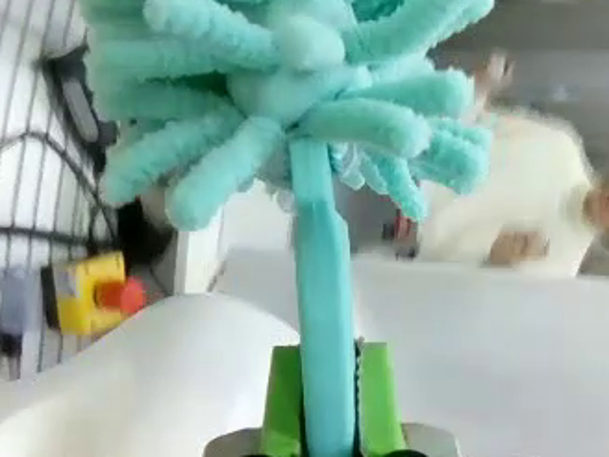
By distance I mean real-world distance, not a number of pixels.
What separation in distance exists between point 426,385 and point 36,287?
40.4 centimetres

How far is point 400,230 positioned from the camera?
931 millimetres

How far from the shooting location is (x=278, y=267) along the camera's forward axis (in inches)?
24.06

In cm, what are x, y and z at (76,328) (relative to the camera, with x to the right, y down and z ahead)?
(-23.4, 10.4, 66.0)

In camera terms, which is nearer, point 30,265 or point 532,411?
point 532,411

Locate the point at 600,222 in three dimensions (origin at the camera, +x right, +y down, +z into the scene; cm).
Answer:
(66.9, -1.0, 141.5)

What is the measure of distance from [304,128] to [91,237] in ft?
2.093

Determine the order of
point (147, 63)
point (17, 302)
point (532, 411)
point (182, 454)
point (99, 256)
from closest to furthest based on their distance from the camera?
1. point (147, 63)
2. point (182, 454)
3. point (532, 411)
4. point (17, 302)
5. point (99, 256)

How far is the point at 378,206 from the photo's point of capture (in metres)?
0.952

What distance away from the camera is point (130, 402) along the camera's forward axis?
30.0 cm

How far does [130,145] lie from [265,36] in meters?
0.039

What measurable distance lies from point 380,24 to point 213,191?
4.6cm

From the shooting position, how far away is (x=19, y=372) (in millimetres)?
630

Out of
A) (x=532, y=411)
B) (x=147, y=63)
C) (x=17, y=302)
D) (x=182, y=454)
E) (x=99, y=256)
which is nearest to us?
(x=147, y=63)

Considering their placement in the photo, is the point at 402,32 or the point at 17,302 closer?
the point at 402,32

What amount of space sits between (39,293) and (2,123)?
0.180m

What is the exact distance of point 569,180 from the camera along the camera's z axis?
151.0cm

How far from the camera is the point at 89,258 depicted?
0.693 m

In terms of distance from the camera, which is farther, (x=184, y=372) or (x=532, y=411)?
(x=532, y=411)

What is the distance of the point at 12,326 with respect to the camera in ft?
2.025

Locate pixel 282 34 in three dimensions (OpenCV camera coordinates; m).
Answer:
(-0.004, -0.036, 0.120)

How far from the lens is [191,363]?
0.297m

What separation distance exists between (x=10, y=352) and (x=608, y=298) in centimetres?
54.4
